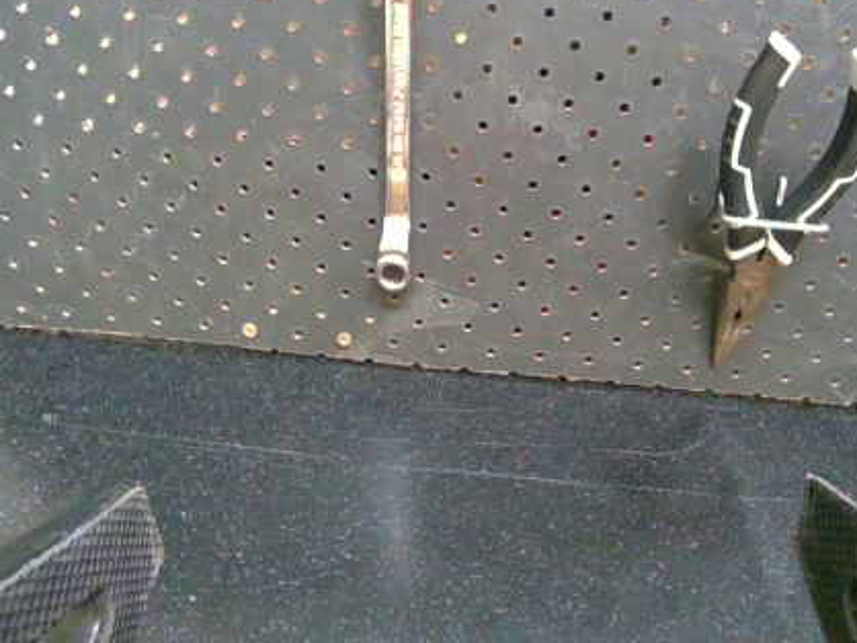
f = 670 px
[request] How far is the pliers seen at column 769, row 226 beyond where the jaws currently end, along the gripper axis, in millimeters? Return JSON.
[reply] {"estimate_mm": 201}
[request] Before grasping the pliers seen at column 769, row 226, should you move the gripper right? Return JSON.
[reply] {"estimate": true}
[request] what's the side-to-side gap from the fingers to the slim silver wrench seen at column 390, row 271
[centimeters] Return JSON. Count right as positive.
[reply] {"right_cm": -5.2}
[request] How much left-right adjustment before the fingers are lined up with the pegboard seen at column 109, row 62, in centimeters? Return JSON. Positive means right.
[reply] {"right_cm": -18.5}
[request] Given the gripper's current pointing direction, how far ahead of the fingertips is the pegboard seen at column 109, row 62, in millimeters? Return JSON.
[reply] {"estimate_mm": 247}
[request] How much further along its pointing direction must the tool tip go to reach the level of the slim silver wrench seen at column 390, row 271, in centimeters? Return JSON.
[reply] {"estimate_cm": 23.4}
